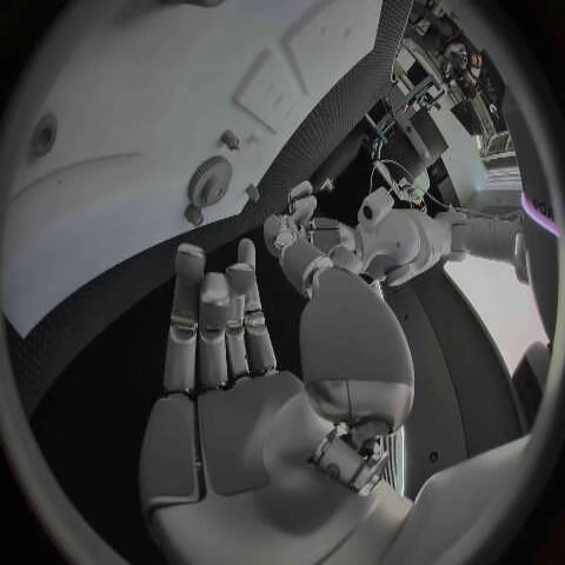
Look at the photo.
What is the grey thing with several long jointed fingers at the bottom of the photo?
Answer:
A robot hand
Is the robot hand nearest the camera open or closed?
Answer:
Open
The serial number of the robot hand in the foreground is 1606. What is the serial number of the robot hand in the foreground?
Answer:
The serial number of the robot hand in the foreground is 1606.
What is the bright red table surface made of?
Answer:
The table surface isn't bright red; it is white or light grey, and its material can't be told from the photo.
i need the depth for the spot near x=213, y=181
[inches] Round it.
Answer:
Along the camera's viewing axis, the spot near x=213, y=181 is 6 inches out.
